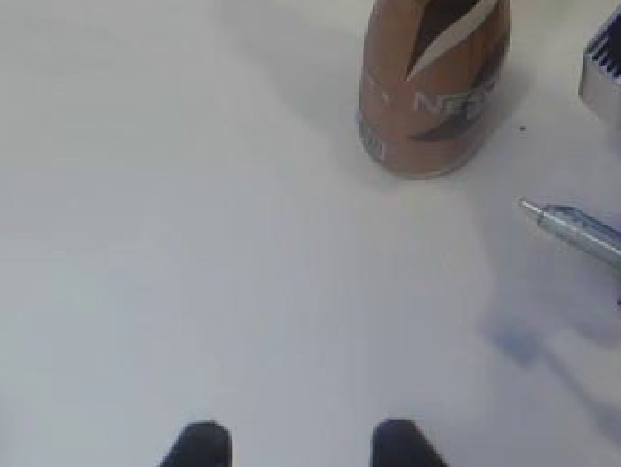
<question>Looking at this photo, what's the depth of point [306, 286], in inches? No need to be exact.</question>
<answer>15 inches</answer>
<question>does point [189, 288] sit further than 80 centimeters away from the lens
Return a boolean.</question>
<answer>false</answer>
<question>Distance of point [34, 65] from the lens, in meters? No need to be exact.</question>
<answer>0.44 meters</answer>
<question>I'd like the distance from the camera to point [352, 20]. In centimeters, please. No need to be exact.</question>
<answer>46 centimeters</answer>
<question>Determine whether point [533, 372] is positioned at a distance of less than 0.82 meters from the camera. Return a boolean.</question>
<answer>true</answer>
